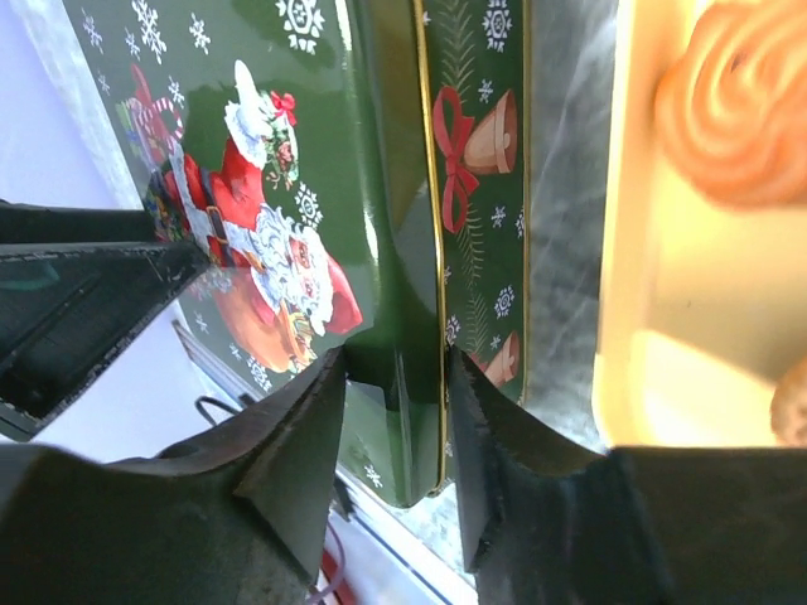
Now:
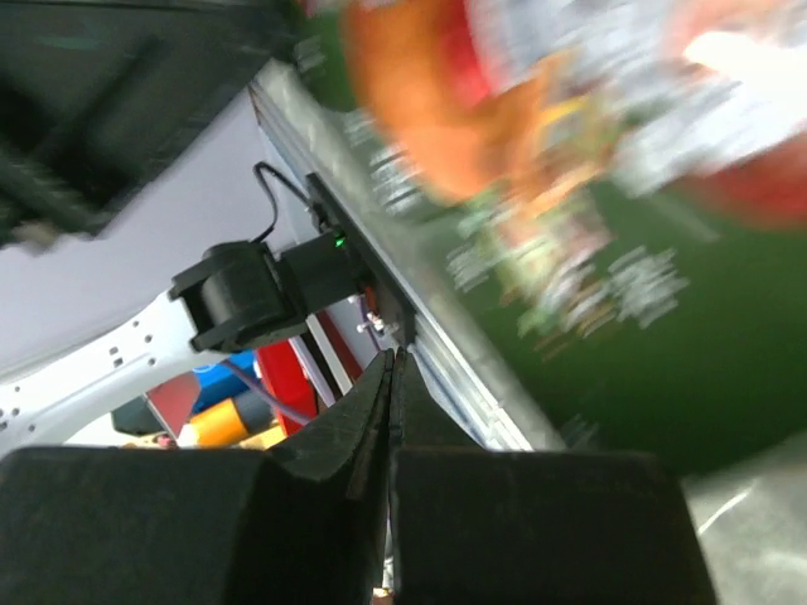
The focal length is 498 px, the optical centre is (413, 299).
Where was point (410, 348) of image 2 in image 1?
[350, 515]
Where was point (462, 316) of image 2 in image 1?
hidden
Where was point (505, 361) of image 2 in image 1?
hidden
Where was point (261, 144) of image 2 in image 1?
[195, 375]
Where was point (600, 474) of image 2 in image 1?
on the gripper
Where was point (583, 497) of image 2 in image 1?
on the gripper
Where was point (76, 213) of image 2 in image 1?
moved
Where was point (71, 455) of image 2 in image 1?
on the gripper
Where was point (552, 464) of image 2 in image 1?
on the gripper
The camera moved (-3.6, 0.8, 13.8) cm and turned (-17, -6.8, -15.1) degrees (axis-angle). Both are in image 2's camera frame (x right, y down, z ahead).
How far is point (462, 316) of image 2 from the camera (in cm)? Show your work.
Match in image 1: hidden, so can't triangulate
Depth: about 31.2 cm
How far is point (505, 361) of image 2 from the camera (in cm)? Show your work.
Match in image 1: hidden, so can't triangulate
Depth: about 28.1 cm
